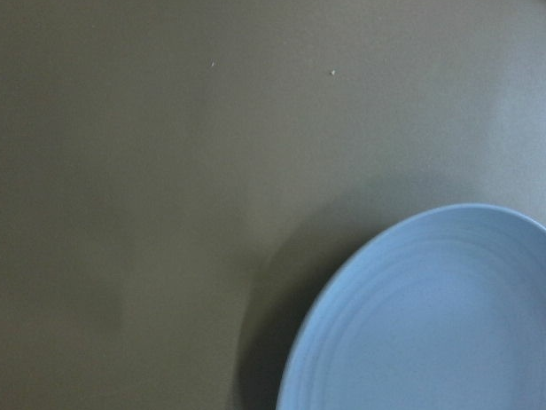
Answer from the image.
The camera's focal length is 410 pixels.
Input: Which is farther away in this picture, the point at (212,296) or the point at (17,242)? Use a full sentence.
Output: Of the point at (212,296) and the point at (17,242), the camera is farther from the point at (212,296).
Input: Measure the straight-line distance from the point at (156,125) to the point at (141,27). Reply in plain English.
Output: Straight-line distance, the point at (156,125) to the point at (141,27): 1.8 in.
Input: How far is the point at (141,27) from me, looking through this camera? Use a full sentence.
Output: From the viewpoint of this photo, the point at (141,27) is 7.8 in away.
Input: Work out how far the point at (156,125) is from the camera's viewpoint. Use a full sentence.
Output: From the lens, the point at (156,125) is about 7.9 in away.
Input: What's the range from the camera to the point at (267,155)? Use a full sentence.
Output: Judging by eye, the point at (267,155) is 8.6 in from the camera.
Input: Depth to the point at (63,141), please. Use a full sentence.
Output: Seen from the camera, the point at (63,141) lies at a depth of 7.4 in.
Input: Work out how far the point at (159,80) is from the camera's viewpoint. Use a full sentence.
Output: The point at (159,80) lies at roughly 7.9 in from the camera.
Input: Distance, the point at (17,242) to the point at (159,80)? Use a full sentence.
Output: The point at (17,242) and the point at (159,80) are 3.9 in apart.
